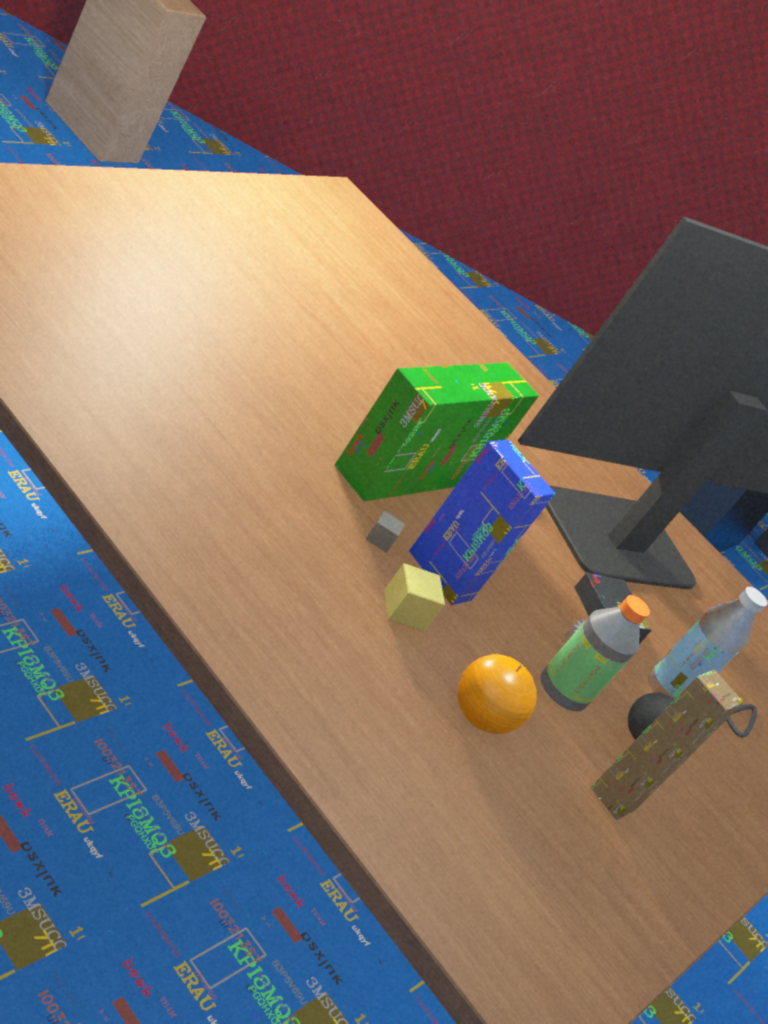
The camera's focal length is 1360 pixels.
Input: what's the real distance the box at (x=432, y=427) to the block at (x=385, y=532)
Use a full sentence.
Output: As the crow flies, the box at (x=432, y=427) to the block at (x=385, y=532) is 0.14 m.
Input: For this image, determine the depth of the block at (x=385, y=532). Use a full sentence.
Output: In camera coordinates, the block at (x=385, y=532) has a depth of 1.58 m.
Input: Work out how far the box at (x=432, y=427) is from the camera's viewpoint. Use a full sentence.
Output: The distance from the camera to the box at (x=432, y=427) is 1.61 m.
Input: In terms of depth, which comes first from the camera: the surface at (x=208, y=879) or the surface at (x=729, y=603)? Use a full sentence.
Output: Between the surface at (x=208, y=879) and the surface at (x=729, y=603), the one more in the foreground is the surface at (x=729, y=603).
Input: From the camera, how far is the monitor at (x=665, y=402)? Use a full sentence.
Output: The distance from the camera to the monitor at (x=665, y=402) is 1.70 m.
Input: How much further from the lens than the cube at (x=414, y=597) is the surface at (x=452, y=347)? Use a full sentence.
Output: Along the viewing axis, the surface at (x=452, y=347) lies beyond the cube at (x=414, y=597) by 0.59 m.
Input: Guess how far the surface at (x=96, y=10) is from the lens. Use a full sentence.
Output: The photo places the surface at (x=96, y=10) at a depth of 3.53 m.
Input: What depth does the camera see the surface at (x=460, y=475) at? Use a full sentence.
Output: The photo places the surface at (x=460, y=475) at a depth of 1.76 m.
